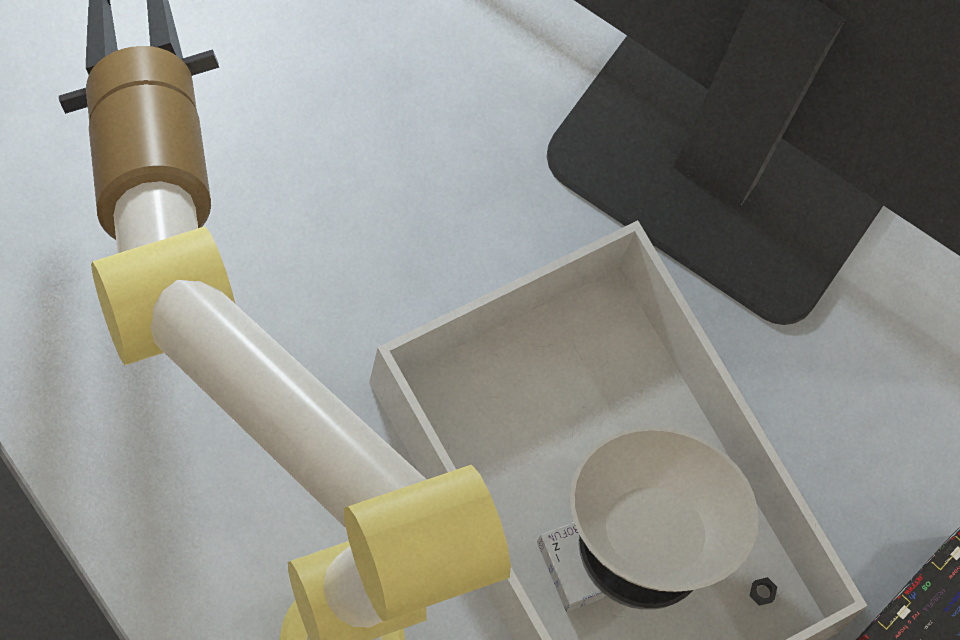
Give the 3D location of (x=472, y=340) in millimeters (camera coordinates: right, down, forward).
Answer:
(-5, 14, 1917)

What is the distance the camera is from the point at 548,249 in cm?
194.9

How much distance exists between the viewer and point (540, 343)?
192.1cm

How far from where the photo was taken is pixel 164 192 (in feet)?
5.269

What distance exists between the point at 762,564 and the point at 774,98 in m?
0.320

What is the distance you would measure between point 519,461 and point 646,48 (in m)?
0.295

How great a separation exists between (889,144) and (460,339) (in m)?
0.319

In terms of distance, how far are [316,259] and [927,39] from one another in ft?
1.544

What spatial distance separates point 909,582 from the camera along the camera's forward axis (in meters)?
1.864

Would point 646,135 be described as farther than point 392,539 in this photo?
Yes

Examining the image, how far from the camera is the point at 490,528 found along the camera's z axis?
1389 millimetres

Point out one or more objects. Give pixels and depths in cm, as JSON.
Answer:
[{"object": "nut", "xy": [768, 585], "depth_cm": 187.7}]

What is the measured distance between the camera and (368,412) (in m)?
1.894

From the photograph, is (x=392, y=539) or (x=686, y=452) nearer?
(x=392, y=539)

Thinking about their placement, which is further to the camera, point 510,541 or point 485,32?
point 485,32

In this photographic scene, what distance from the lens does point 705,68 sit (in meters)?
1.881

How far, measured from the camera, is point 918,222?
187.9 centimetres

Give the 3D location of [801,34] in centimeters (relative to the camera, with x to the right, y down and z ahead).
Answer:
(19.8, -17.5, 171.4)
